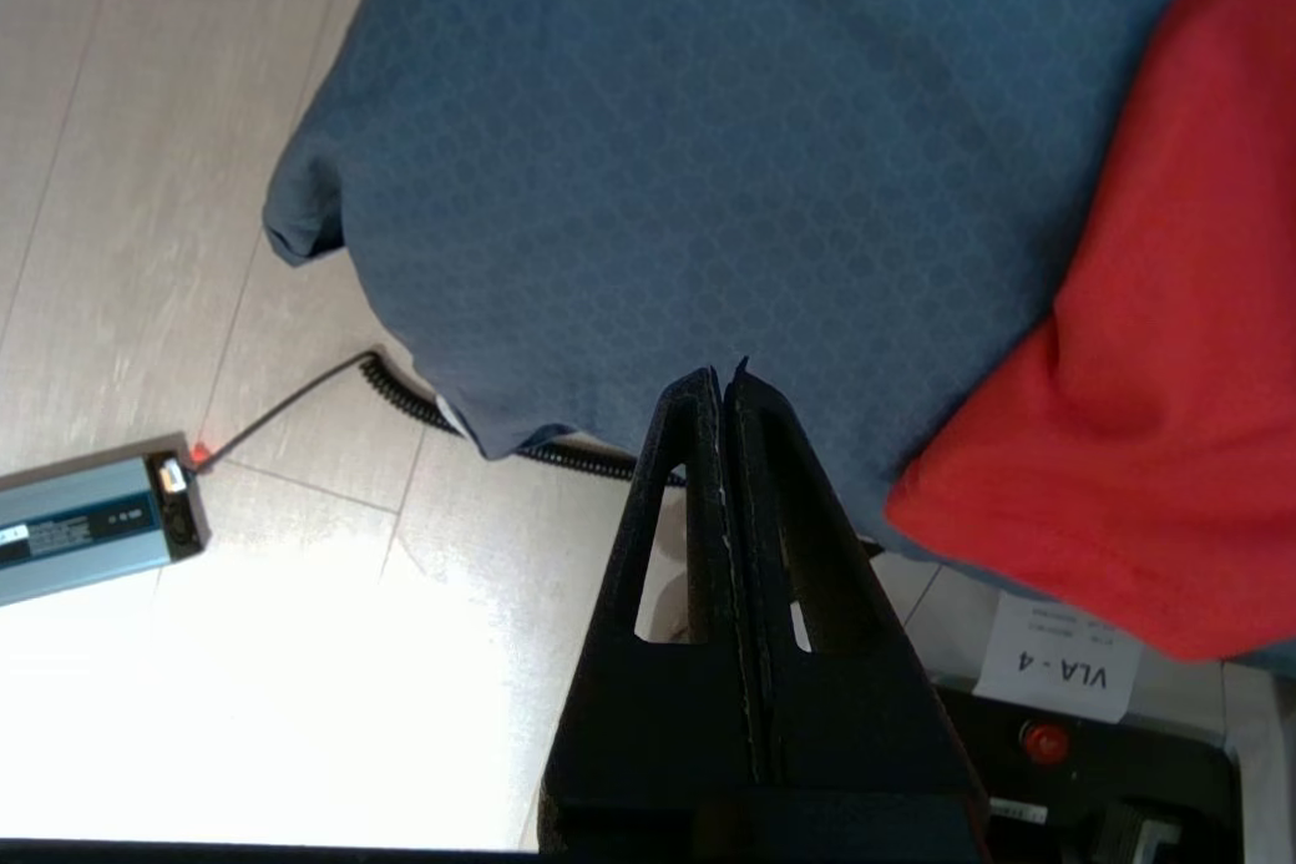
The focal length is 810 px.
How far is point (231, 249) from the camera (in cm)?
77.1
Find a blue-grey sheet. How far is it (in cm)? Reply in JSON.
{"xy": [662, 170], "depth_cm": 19.8}
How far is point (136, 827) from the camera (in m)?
0.806
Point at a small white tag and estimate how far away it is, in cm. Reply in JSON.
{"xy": [1061, 666], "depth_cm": 53.9}
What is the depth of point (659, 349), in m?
0.227
